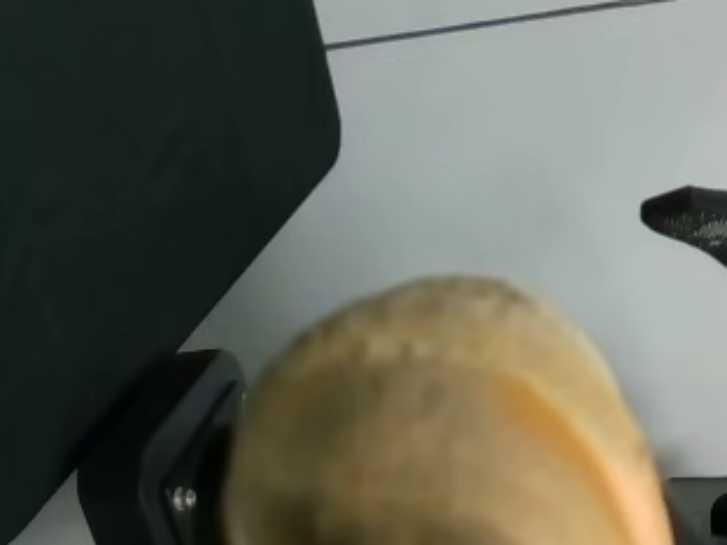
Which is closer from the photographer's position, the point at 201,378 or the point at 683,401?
the point at 201,378

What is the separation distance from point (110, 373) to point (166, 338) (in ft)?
0.146

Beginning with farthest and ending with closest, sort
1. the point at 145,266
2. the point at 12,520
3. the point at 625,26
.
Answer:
the point at 625,26
the point at 145,266
the point at 12,520

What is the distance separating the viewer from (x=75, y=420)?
490 millimetres

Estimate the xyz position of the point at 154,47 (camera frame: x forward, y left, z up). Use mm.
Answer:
(570, 84, 91)

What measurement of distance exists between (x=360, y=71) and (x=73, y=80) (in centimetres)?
31.9

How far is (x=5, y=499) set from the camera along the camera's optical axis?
451 millimetres

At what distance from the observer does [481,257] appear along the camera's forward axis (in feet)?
2.847

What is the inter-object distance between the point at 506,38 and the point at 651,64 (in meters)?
0.082

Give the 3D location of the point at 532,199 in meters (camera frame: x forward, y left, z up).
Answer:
(0.837, -0.100, 0.044)

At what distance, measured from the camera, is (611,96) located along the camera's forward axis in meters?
0.801

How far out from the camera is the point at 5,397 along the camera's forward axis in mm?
457

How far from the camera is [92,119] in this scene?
0.519m

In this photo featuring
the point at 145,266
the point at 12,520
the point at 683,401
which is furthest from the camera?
the point at 683,401

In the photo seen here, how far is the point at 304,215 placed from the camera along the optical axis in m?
0.830

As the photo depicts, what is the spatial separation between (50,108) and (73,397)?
10.0 cm

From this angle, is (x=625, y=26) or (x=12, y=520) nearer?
(x=12, y=520)

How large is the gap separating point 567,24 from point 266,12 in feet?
0.616

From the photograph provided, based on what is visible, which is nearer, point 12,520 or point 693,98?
point 12,520

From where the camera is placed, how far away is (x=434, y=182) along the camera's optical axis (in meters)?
0.840

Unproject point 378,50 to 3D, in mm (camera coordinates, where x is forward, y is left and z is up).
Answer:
(801, -9, 127)

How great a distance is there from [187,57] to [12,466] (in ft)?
0.691

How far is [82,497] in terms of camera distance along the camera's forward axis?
476 mm
